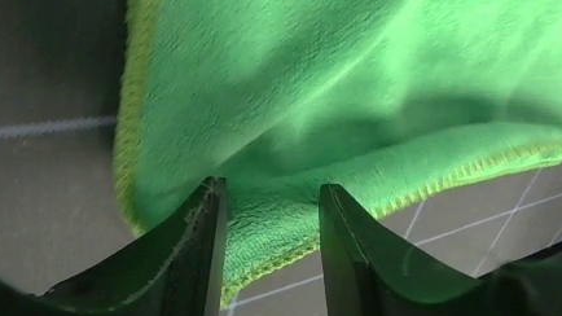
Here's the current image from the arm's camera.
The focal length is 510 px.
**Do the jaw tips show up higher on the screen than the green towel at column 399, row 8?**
No.

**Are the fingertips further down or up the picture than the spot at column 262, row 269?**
In the picture, the fingertips appear further up.

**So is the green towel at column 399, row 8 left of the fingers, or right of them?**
Easy: right.

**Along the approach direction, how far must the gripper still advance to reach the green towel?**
Something like 1.6 inches.

